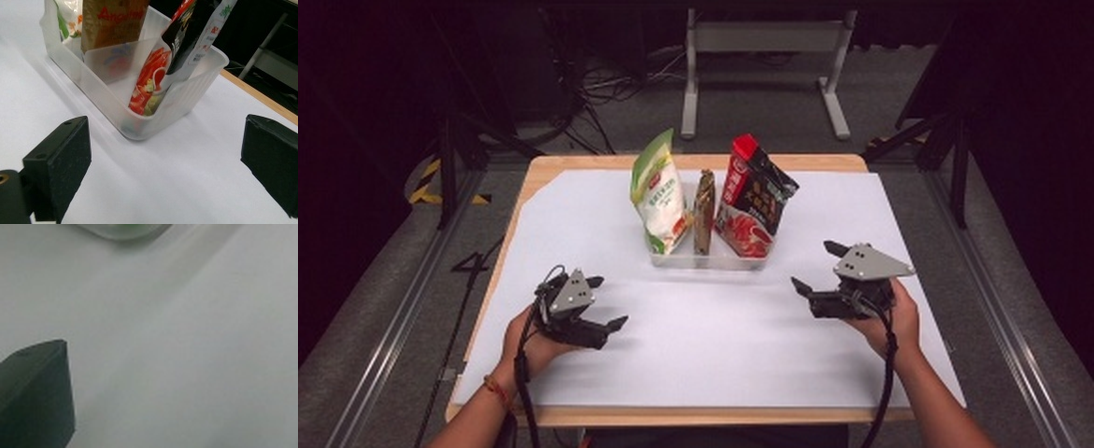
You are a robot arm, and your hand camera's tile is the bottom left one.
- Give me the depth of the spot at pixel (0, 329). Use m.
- 0.192 metres
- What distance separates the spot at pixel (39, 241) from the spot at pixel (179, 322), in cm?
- 10.0 centimetres
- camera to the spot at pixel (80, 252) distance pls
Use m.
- 0.213 metres
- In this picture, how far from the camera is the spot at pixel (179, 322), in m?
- 0.169 metres
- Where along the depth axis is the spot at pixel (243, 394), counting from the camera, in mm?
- 141 millimetres
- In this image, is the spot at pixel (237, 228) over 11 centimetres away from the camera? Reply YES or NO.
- YES
